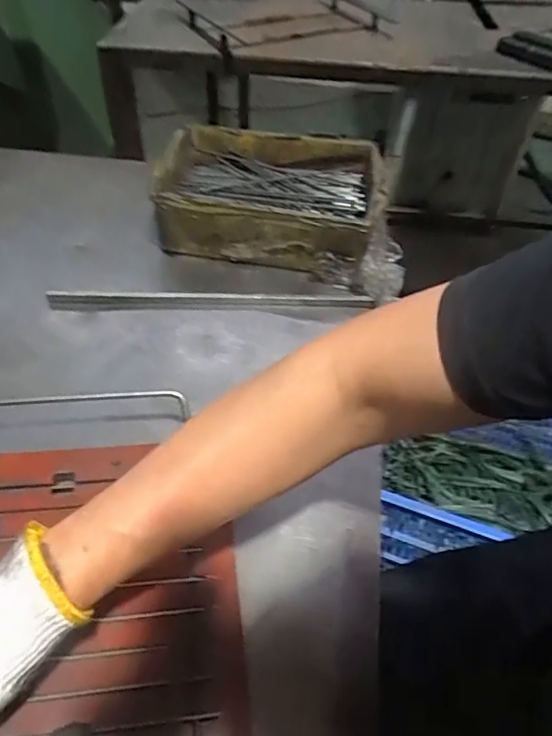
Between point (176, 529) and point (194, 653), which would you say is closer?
point (176, 529)

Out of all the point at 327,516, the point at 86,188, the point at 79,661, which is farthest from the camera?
the point at 86,188

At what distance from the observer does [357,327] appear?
300 mm

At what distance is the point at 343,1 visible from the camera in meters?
1.009

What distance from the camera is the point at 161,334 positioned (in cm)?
53.1

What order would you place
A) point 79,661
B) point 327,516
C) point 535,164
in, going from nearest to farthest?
point 79,661
point 327,516
point 535,164

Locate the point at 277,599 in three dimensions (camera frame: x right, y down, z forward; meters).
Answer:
(0.001, 0.157, 0.368)

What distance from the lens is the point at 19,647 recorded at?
0.271 metres

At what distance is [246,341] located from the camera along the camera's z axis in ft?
1.763

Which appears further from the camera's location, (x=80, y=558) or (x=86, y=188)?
(x=86, y=188)

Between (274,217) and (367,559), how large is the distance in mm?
342

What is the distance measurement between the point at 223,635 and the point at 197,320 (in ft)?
0.983

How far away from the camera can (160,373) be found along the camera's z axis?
501 mm

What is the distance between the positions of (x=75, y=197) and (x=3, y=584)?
1.724 feet

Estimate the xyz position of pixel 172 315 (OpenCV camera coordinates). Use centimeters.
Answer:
(-10.4, -5.3, 54.6)

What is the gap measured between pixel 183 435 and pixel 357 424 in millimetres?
100

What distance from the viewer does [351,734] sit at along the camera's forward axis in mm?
328

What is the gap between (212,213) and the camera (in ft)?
1.862

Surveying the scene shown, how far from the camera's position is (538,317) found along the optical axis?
235 mm

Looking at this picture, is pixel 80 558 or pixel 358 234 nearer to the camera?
pixel 80 558

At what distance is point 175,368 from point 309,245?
20.0 cm

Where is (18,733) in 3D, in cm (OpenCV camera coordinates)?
(-14.5, 20.6, 30.1)

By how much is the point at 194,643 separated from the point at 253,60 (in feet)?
2.579
